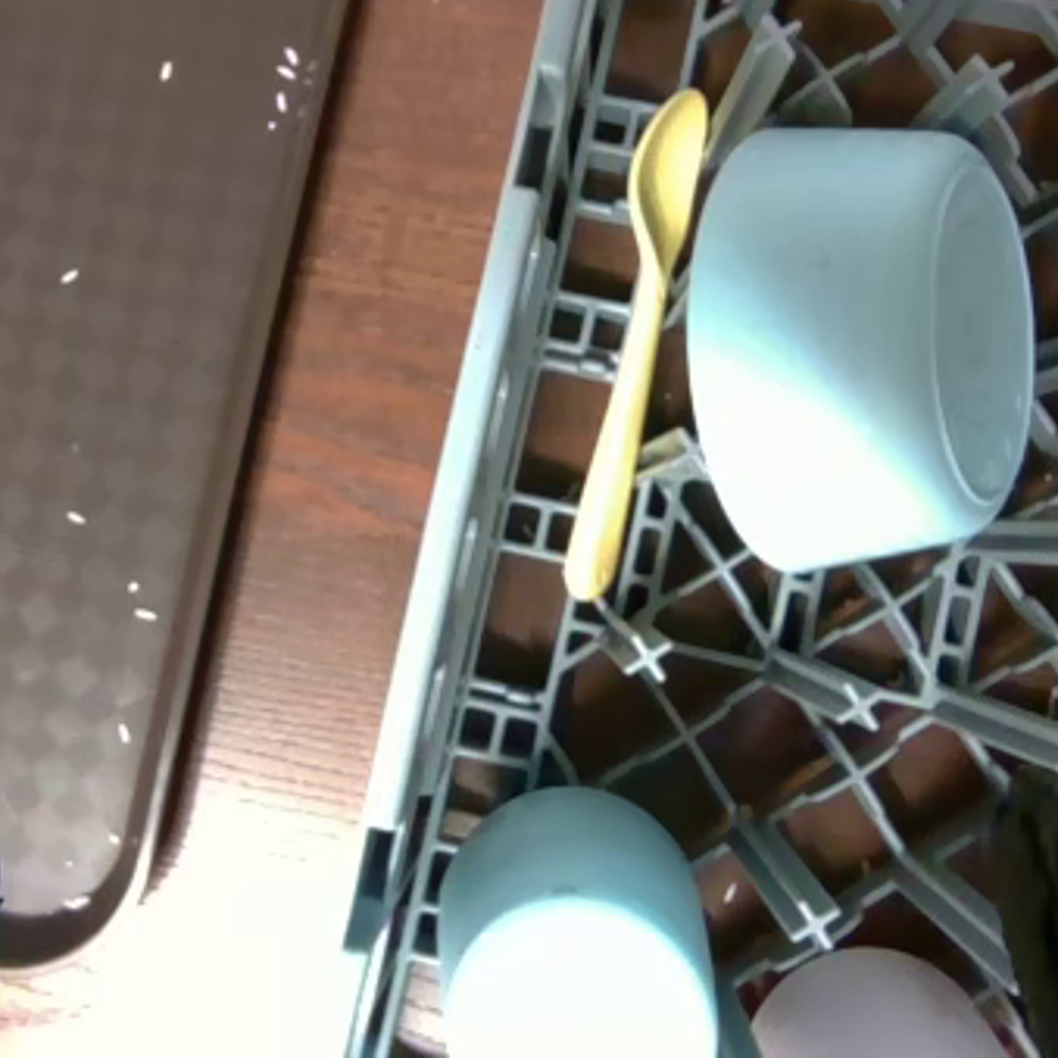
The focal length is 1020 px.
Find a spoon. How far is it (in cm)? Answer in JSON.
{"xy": [663, 173], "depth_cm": 31.2}
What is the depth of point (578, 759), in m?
0.33
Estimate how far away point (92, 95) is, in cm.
35.5
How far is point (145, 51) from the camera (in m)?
0.35
